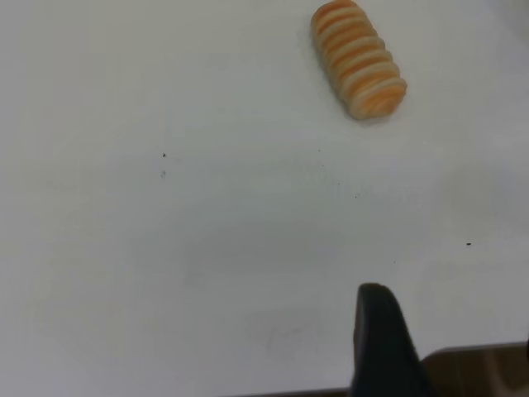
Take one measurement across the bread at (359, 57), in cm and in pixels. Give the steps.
Real span ~ 6.3 cm
Edges: (328, 75), (384, 44)
Apparent span = sqrt((384 - 328)**2 + (75 - 44)**2) = 64 px
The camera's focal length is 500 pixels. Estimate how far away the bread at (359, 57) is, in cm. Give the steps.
Depth = focal length * real span / apparent span = 500 * 6.3 / 64 = 49.2 cm
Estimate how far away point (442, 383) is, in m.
0.405
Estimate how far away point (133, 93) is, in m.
0.542
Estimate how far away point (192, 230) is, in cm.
47.0
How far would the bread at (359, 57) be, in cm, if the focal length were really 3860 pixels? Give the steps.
Depth = focal length * real span / apparent span = 3860 * 6.3 / 64 = 380.0 cm
